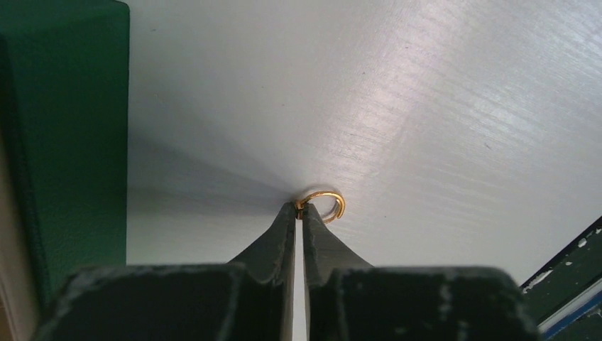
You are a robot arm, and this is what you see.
> Can you tell if the spot at pixel 360,132 is closer to the camera than the spot at pixel 442,224?
[A] No [B] Yes
[B]
> Let me know the depth of the spot at pixel 510,120.
[A] 3 cm [B] 14 cm [C] 30 cm [D] 6 cm
[B]
> Which has more distance from the camera: the spot at pixel 53,82 or the spot at pixel 420,116?
[A] the spot at pixel 420,116 [B] the spot at pixel 53,82
[A]
> What's the distance to the spot at pixel 207,121 from the camera position?
[A] 12 cm [B] 6 cm [C] 8 cm [D] 4 cm
[A]
> If I'm looking through this camera, how far away is the spot at pixel 522,133?
[A] 4 cm [B] 14 cm [C] 8 cm [D] 2 cm
[B]
